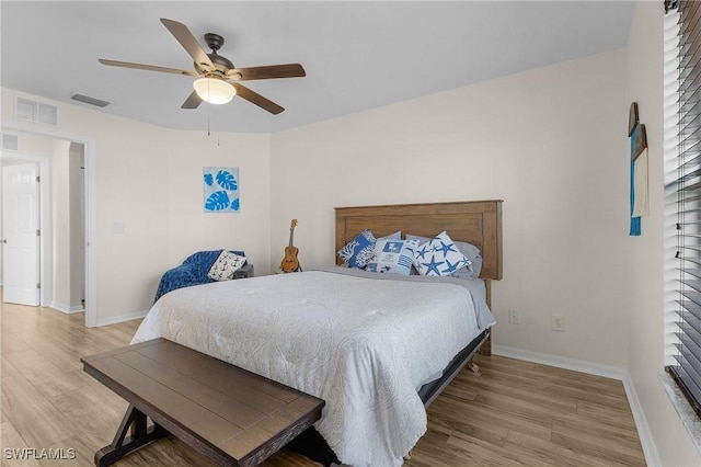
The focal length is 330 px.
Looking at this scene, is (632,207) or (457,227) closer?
(632,207)

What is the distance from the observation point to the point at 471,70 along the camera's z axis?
279cm

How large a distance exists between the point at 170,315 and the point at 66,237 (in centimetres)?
374

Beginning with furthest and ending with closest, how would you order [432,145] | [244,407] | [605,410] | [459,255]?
[432,145] → [459,255] → [605,410] → [244,407]

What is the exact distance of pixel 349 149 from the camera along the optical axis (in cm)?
391

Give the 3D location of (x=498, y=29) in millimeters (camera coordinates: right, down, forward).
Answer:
(994, -1368, 2230)

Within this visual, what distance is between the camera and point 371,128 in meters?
3.73

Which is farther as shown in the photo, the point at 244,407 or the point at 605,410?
the point at 605,410

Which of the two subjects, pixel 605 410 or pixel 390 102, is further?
pixel 390 102

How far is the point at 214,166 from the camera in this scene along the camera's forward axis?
459 centimetres

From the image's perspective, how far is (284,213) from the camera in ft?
15.1

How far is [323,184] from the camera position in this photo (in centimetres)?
416

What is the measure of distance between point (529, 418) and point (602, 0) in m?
2.48

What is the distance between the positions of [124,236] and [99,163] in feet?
2.87

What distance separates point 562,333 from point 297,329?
89.1 inches

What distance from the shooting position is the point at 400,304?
175 cm

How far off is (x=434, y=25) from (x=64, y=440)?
3.21m

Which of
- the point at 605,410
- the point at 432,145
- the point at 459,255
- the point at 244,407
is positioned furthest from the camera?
the point at 432,145

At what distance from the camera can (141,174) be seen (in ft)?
13.7

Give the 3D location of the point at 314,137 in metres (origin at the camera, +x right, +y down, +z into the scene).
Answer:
(-0.45, -1.22, 4.24)

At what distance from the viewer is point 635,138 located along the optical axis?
6.28ft

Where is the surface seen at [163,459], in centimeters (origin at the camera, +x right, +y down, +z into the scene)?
(-89, 108, 159)

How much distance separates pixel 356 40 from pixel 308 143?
2.06 metres
